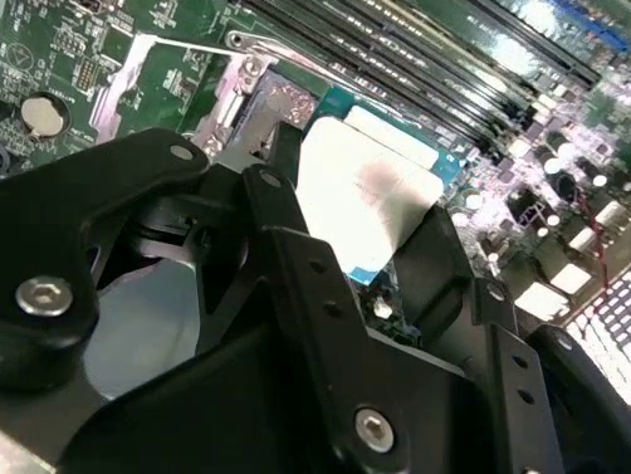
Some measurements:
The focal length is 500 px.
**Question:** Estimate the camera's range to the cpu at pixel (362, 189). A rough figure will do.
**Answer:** 15 cm

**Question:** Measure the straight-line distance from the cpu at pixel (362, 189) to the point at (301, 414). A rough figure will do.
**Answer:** 9 cm

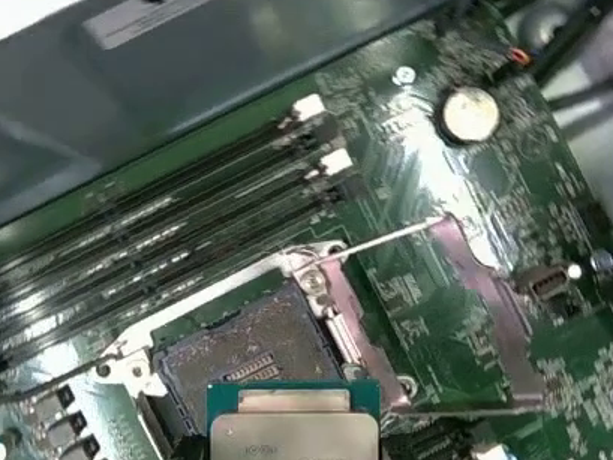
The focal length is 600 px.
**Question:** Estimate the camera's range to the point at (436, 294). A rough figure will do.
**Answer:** 22 cm

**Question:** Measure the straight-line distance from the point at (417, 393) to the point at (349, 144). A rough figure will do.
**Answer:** 9 cm

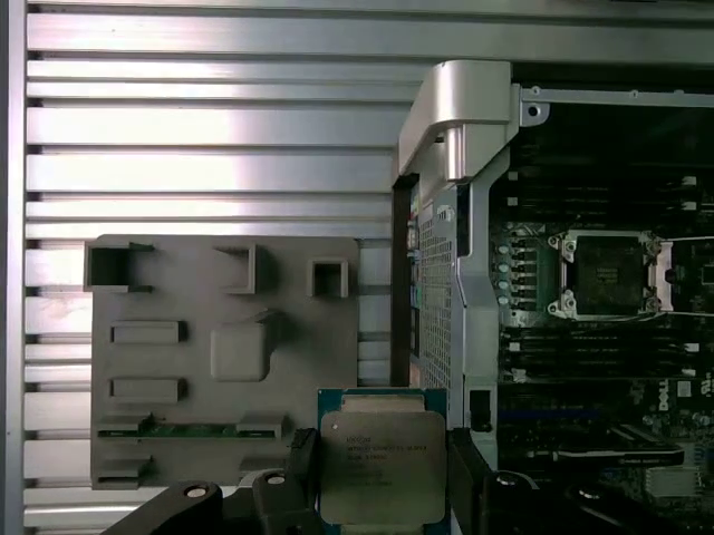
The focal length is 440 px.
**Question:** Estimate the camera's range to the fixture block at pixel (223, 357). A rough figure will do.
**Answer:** 23 cm

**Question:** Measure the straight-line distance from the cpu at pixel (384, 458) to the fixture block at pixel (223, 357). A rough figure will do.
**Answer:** 11 cm

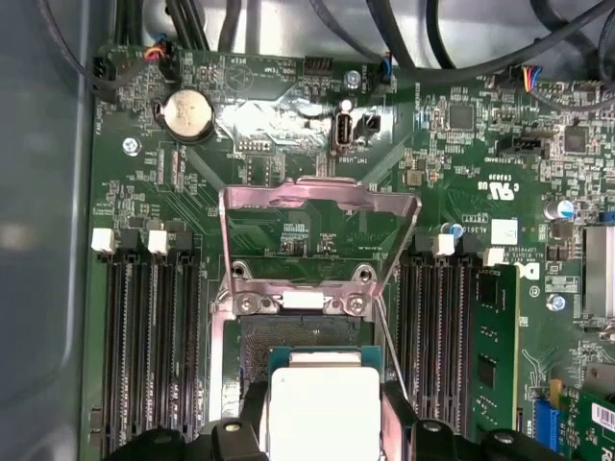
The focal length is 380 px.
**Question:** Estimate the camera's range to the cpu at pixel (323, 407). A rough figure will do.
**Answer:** 14 cm

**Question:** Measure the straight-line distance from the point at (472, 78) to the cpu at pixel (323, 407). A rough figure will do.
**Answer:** 16 cm

